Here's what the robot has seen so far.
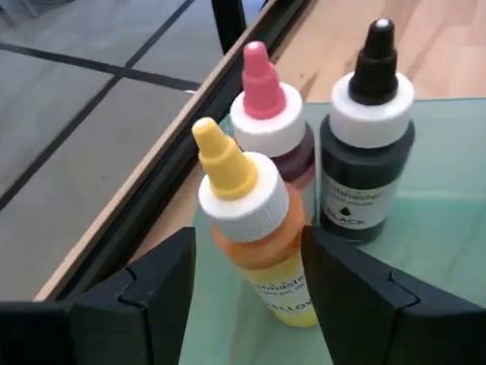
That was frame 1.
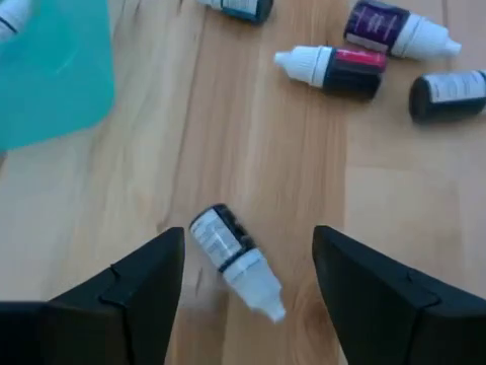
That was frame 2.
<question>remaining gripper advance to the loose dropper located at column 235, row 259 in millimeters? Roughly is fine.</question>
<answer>approximately 9 mm</answer>
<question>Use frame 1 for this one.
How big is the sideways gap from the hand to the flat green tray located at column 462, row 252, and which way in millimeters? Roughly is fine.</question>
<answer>108 mm to the right</answer>
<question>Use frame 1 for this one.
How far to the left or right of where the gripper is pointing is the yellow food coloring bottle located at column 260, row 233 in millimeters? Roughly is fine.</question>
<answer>2 mm to the right</answer>
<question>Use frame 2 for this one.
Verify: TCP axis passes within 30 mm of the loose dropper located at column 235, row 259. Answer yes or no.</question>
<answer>yes</answer>
